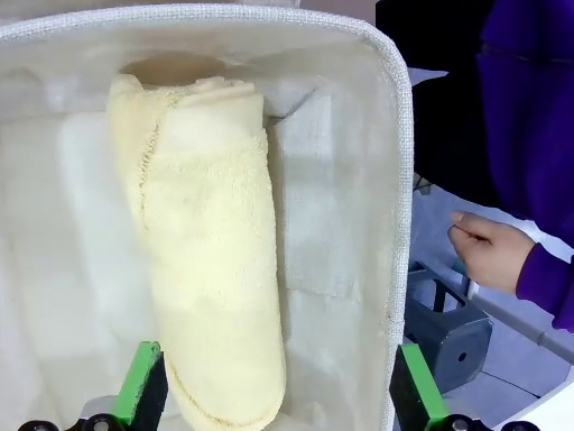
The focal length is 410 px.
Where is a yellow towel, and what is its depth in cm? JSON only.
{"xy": [190, 144], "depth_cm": 17.0}
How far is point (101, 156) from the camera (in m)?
0.23
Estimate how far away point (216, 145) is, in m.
0.17
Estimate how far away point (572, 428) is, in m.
0.79
